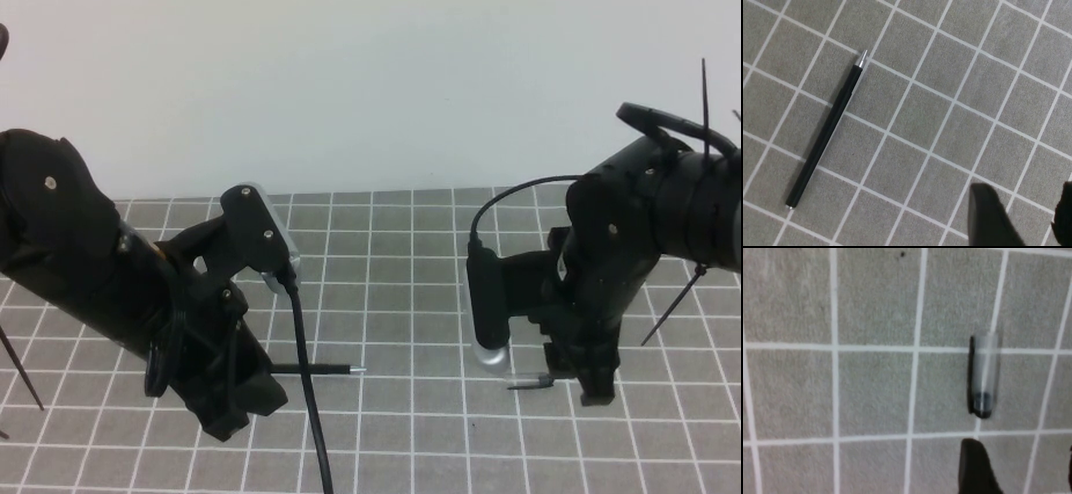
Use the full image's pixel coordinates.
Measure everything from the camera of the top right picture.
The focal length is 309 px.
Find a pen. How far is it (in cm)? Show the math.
Pixel: (828, 127)
Edge pixels: (788, 207), (867, 50)
Span in pixels = √((867 − 788)² + (207 − 50)²) = 176 px
Actual span ≈ 14.3 cm
Depth = focal length × actual span / span in pixels = 309 × 14.3 / 176 = 25.1 cm
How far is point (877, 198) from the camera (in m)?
0.254
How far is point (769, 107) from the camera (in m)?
0.255
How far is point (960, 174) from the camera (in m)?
0.259
